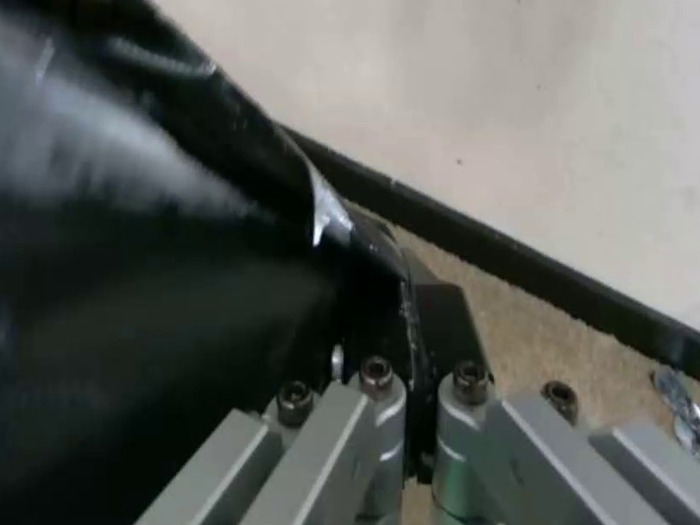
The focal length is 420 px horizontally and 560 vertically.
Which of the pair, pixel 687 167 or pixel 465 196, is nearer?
pixel 687 167

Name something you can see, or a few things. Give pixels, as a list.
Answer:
- trash bag [127, 284]

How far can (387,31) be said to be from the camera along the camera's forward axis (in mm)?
399

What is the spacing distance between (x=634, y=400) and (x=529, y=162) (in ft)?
0.874

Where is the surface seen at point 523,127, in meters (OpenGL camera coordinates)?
(0.170, 0.100, -0.402)

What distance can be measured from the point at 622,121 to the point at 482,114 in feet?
0.406

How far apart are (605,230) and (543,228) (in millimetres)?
63

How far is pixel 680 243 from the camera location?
408mm

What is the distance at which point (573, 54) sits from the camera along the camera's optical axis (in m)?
0.339

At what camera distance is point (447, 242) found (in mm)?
541

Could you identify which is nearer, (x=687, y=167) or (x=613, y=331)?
(x=687, y=167)

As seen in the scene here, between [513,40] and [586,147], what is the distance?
0.110 m

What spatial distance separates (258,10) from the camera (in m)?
0.444

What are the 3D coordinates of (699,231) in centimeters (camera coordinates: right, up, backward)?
(34.3, 2.2, -39.1)

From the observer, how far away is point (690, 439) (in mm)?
472

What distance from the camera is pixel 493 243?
515 millimetres

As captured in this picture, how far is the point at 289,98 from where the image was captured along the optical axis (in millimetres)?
508
